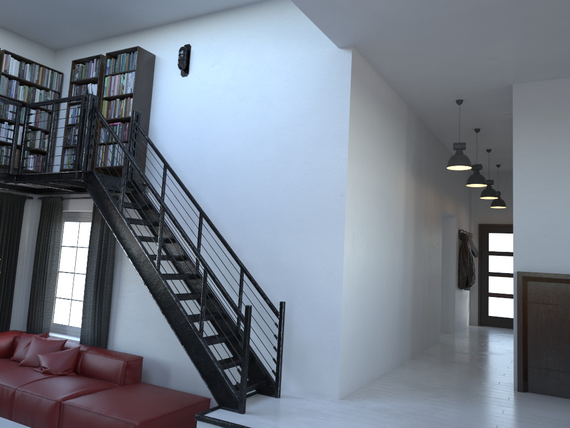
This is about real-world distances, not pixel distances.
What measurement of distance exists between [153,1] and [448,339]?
688 cm

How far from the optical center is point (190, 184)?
5.56 metres

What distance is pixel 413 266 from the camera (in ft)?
21.9

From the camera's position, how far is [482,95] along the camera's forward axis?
5.97m

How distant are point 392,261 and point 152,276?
2.83 m

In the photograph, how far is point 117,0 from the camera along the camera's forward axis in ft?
18.3

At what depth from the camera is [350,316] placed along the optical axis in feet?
15.3

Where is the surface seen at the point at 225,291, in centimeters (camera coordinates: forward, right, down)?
(412, -50, 81)

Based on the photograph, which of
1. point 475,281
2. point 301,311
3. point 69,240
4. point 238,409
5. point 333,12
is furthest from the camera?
point 475,281

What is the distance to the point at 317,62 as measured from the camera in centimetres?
497

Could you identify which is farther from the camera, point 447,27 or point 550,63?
point 550,63

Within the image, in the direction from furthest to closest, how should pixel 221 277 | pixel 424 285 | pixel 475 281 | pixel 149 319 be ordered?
pixel 475 281
pixel 424 285
pixel 149 319
pixel 221 277

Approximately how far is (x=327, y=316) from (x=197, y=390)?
1694mm

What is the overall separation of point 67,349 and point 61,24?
3.99 metres

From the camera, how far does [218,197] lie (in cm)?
535

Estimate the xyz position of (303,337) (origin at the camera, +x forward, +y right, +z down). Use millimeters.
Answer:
(4638, 175, 1345)

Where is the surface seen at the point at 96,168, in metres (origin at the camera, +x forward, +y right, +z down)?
(5.97, -2.29, -0.32)

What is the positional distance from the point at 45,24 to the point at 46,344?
395cm

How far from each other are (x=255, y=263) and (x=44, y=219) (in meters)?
3.34

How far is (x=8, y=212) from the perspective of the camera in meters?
6.39

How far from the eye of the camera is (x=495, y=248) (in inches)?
420

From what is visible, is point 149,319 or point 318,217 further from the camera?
point 149,319

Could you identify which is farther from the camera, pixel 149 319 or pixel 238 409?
pixel 149 319
